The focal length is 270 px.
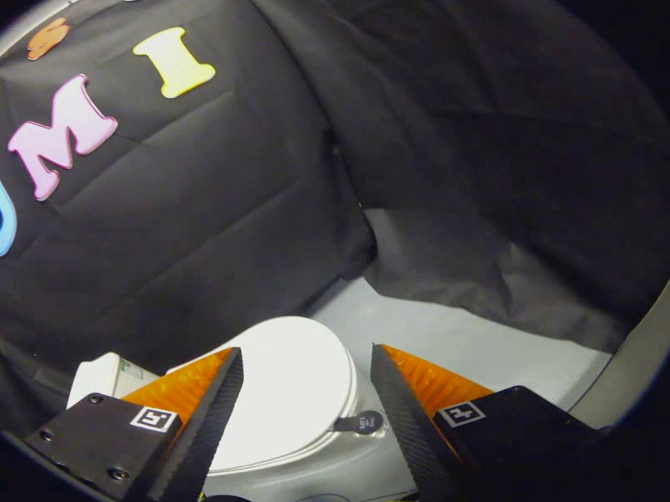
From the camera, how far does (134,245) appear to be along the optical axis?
63.0 cm

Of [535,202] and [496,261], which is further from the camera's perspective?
[496,261]

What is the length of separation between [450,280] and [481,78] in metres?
0.710

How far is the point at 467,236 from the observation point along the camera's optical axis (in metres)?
0.755

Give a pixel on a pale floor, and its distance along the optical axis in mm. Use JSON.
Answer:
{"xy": [474, 342], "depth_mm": 690}

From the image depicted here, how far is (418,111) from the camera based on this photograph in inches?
22.33

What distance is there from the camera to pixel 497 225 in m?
0.644

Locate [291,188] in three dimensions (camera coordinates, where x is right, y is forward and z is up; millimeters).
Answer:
(-132, 821, 223)

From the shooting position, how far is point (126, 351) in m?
0.725

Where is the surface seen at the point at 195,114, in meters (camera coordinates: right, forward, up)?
(-0.379, 0.596, 0.441)

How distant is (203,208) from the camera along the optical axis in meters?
0.695

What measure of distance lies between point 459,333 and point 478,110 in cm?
69.1

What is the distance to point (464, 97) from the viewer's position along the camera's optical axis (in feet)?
1.451

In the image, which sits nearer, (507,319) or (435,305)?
(507,319)

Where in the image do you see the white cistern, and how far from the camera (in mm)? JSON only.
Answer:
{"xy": [105, 375], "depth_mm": 382}

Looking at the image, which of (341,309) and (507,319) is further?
(341,309)

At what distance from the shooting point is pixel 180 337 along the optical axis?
2.636ft

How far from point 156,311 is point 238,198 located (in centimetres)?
50.5

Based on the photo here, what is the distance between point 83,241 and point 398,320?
1.055 m
